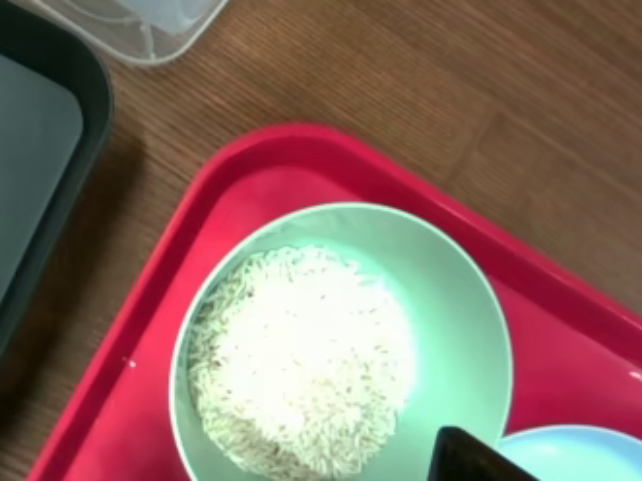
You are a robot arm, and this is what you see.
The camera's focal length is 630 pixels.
Question: How far are the spot at pixel (192, 249) and the spot at pixel (55, 14) from each other? Report lengths in m.
Answer: Roughly 0.101 metres.

Question: Compute the depth of the spot at pixel (447, 404) in camera coordinates. Report lengths in m.
Answer: I'd say 0.248 metres.

Question: What's the camera depth reading for the spot at pixel (381, 117)? Report lengths in m.
Answer: The camera is 0.271 metres from the spot at pixel (381, 117).

Question: Can you tell if the spot at pixel (635, 99) is more than 0.2 metres away from the camera? Answer yes or no.
Answer: Yes

Question: Can you tell how far the spot at pixel (208, 154) is from the camera? Report lengths in m.
Answer: The depth is 0.245 metres.

